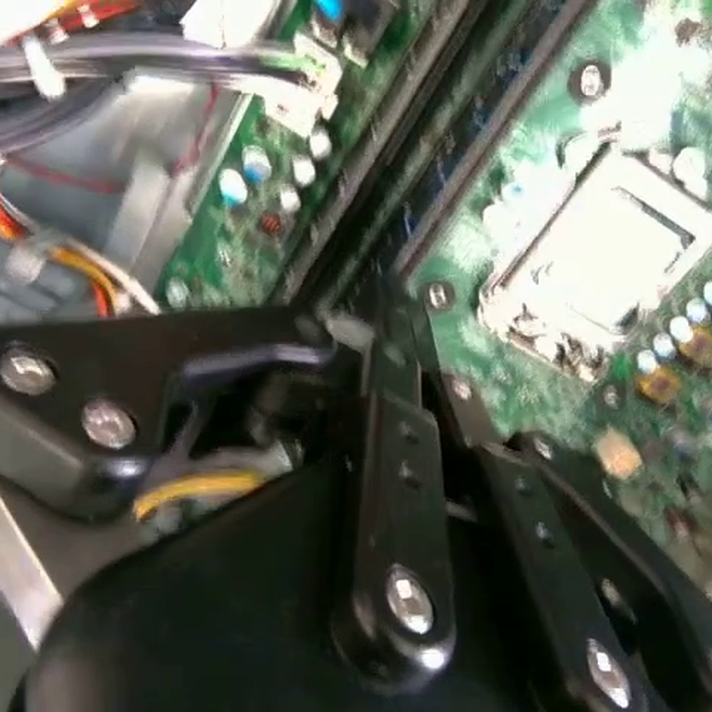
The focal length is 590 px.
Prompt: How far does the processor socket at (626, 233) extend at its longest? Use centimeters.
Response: approx. 6.5 cm

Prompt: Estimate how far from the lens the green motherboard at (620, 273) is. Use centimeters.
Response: approx. 18.2 cm

